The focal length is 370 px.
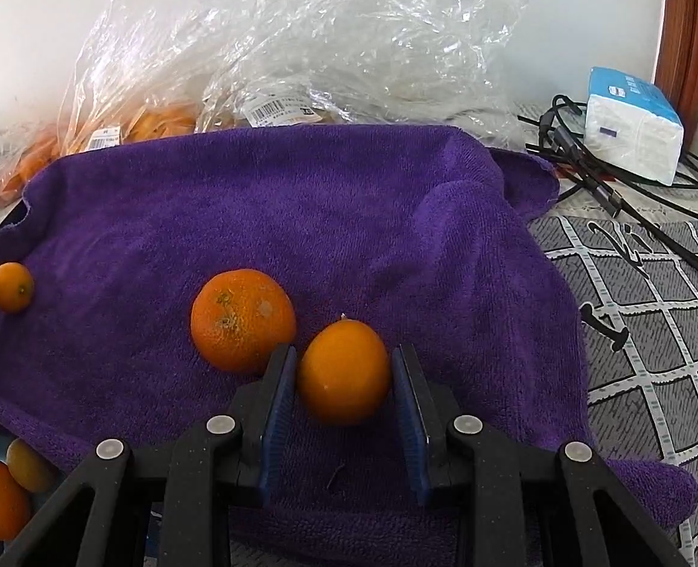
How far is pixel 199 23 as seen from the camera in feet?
0.851

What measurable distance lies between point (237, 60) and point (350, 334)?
0.925 feet

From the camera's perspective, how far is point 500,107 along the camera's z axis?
0.868 ft

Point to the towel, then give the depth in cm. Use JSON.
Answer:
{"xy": [276, 212], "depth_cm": 21.0}

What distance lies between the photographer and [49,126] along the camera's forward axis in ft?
0.971

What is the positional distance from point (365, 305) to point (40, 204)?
26.2 centimetres

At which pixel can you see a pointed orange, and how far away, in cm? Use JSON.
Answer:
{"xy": [344, 370], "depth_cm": 10.5}

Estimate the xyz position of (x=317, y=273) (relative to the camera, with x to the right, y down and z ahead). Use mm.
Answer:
(-15, -5, 175)

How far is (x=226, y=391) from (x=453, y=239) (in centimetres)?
11.3

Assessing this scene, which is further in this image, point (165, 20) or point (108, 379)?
point (165, 20)

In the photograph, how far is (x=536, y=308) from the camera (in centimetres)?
12.4

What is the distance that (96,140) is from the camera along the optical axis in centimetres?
27.3

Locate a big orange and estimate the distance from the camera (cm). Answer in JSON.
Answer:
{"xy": [241, 319], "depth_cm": 12.6}

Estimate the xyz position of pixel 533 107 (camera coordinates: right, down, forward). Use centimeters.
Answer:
(19.7, -18.4, 32.7)

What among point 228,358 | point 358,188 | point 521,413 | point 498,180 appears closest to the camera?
point 521,413

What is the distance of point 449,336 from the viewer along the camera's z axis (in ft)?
0.453

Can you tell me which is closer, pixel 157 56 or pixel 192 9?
pixel 192 9

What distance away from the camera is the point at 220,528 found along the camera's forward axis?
0.053 m

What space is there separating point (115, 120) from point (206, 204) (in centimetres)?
17.4

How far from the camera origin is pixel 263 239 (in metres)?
0.195
